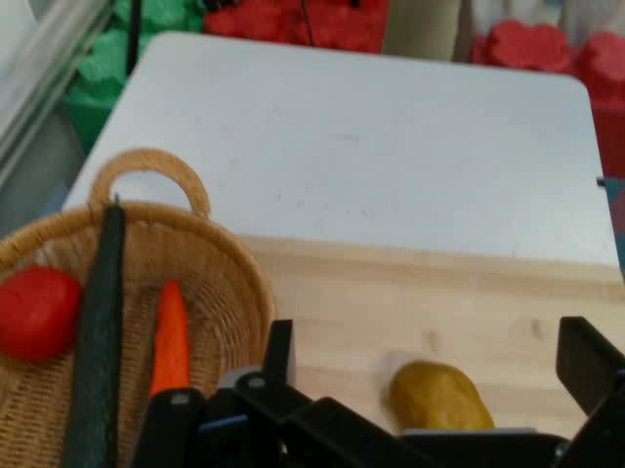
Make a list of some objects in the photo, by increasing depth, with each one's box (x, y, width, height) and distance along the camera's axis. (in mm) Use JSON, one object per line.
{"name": "green cucumber", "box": [62, 205, 63, 263], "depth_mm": 428}
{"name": "yellow potato", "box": [390, 362, 104, 68], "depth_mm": 455}
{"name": "red tomato", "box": [0, 266, 82, 96], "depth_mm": 468}
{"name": "orange carrot", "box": [149, 281, 40, 116], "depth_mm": 476}
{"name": "wicker basket", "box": [0, 149, 274, 319], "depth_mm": 530}
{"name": "wooden cutting board", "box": [245, 238, 380, 199], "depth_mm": 550}
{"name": "green plastic block", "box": [63, 29, 90, 124], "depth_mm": 856}
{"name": "red plastic block", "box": [472, 21, 153, 157], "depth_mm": 1038}
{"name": "red plastic block", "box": [204, 0, 185, 53], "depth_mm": 1150}

